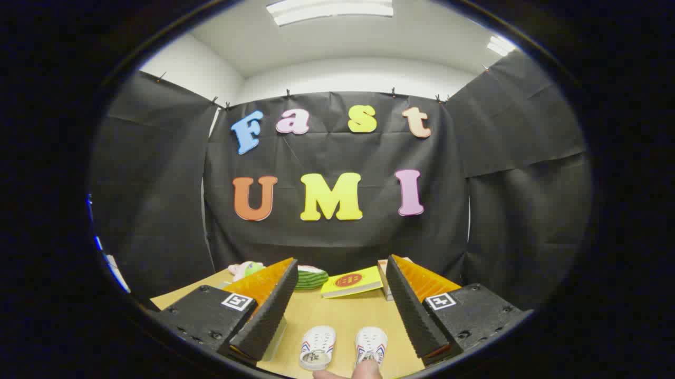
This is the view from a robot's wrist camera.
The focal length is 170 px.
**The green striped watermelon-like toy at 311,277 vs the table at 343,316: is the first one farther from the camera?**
Yep

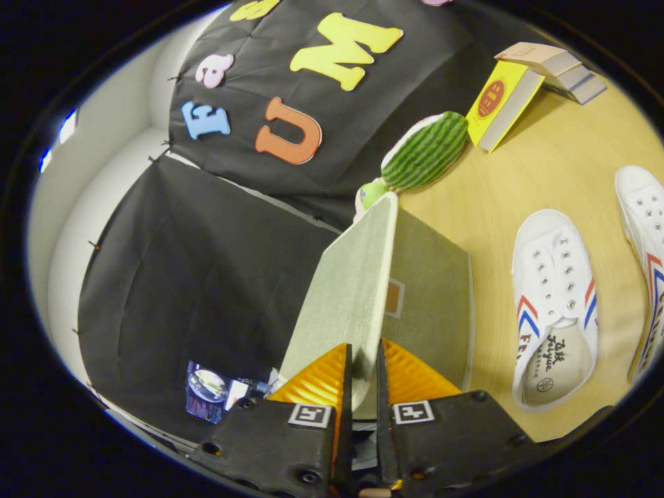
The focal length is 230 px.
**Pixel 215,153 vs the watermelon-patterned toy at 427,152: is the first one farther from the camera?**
Yep

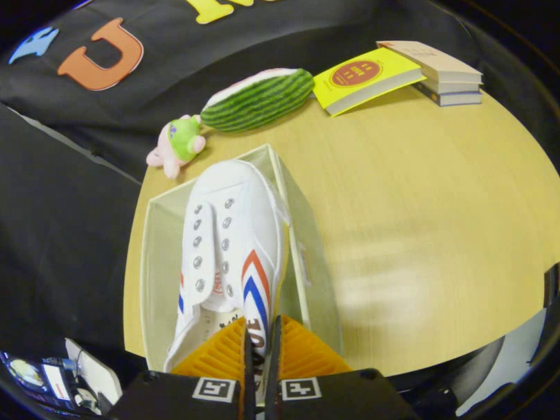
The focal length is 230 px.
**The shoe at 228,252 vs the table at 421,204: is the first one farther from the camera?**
Nope

